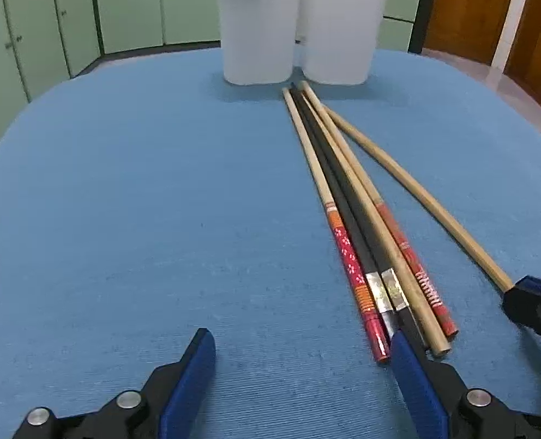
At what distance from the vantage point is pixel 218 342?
124mm

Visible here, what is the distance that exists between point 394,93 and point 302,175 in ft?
0.552

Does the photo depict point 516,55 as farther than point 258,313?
Yes

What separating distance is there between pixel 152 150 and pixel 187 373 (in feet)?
0.547

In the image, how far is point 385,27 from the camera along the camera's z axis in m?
1.741

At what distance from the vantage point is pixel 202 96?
10.73 inches

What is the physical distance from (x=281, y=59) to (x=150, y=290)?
0.231 metres

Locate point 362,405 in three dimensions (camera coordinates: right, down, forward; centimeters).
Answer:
(3.3, 6.8, 10.5)

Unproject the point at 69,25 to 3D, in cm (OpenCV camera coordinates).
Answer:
(-117.3, -112.8, 142.4)

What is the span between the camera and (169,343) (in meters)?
0.123

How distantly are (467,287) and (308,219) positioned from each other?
0.088 meters

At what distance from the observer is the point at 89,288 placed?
0.139 meters

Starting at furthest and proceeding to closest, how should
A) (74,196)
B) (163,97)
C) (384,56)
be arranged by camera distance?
(384,56), (163,97), (74,196)

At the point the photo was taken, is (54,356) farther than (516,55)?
No

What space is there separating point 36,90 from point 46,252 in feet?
5.442

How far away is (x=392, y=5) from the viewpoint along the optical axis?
1.621 metres

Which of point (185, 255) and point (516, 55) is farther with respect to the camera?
point (516, 55)

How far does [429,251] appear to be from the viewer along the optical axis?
15.6 cm

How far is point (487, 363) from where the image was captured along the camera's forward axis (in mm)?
112

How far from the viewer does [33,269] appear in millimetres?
145

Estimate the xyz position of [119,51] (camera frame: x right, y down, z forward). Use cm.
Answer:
(-103.6, -114.4, 189.7)

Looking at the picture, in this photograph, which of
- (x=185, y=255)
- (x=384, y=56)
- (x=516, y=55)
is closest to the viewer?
(x=185, y=255)

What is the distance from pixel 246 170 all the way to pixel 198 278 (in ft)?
0.258
